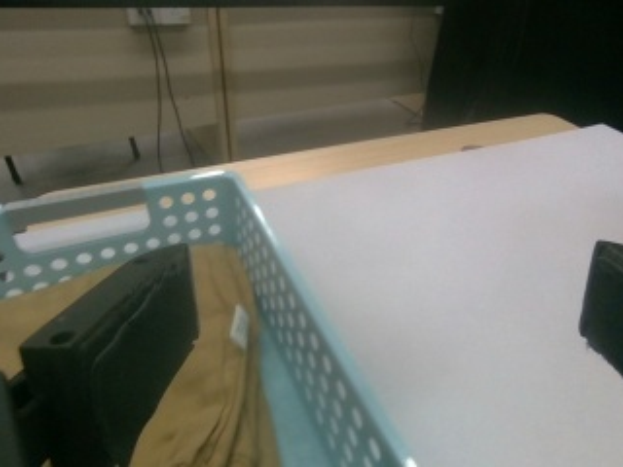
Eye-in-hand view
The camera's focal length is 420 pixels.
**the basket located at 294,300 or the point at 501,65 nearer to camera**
The basket located at 294,300

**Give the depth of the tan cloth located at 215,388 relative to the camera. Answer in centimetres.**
24 cm

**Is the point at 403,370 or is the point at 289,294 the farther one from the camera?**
The point at 403,370

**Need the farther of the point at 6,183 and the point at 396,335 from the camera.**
The point at 6,183

